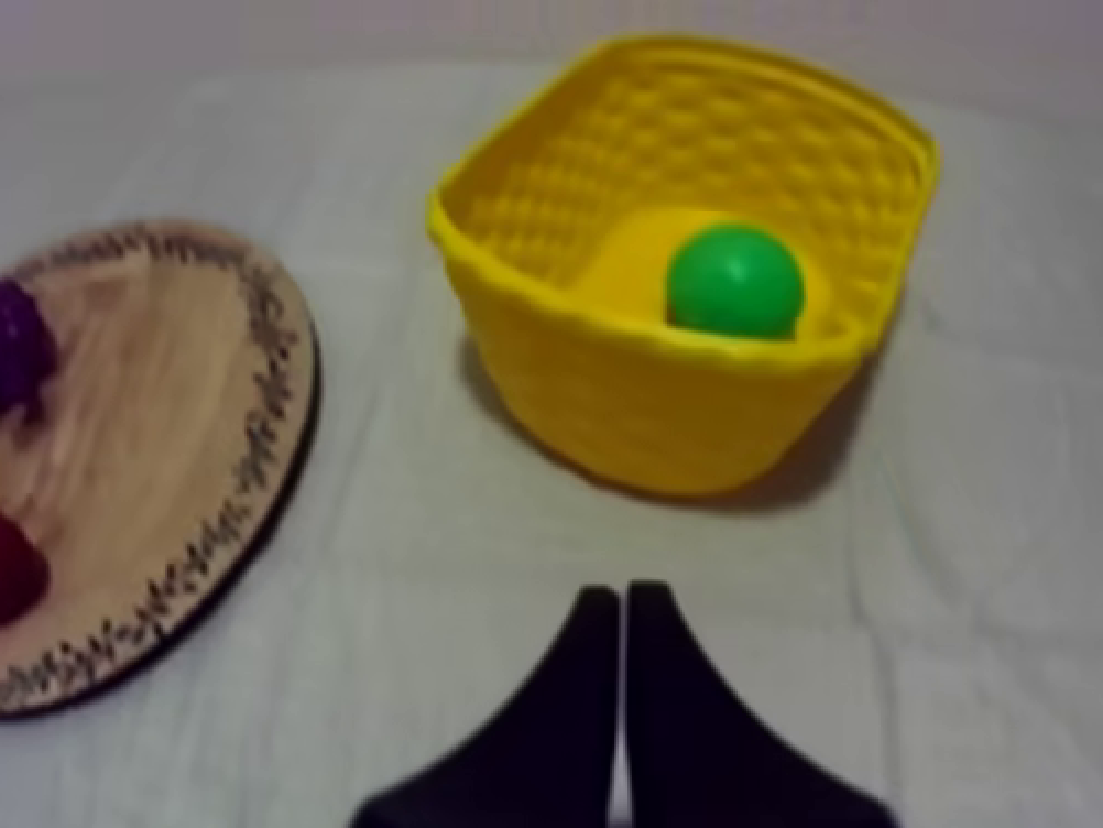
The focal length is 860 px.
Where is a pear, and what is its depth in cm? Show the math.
Location: (734, 282)
Endpoints: (668, 281), (802, 281)
Size in the image = 802 − 668 = 134 px
True size ≈ 6.0 cm
Distance = focal length × true size / size in the image = 860 × 6.0 / 134 = 38.5 cm
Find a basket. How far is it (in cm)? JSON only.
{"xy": [619, 397], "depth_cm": 31.0}
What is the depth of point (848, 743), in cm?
30.3
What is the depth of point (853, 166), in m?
0.42
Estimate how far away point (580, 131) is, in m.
0.42
